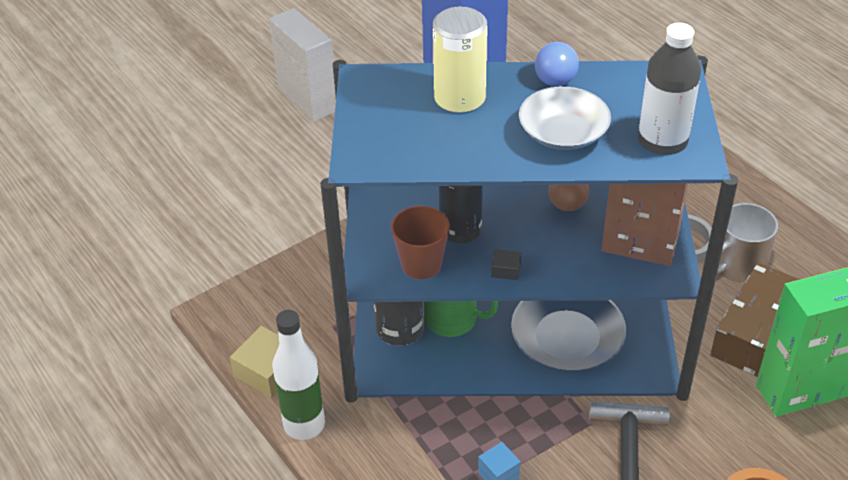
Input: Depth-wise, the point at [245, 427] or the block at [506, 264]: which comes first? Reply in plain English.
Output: That's the block at [506, 264].
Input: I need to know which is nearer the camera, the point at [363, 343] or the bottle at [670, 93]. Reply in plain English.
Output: The bottle at [670, 93].
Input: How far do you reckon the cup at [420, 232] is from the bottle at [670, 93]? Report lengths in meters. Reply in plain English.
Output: It's about 0.41 meters.
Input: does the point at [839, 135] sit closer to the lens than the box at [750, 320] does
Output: no
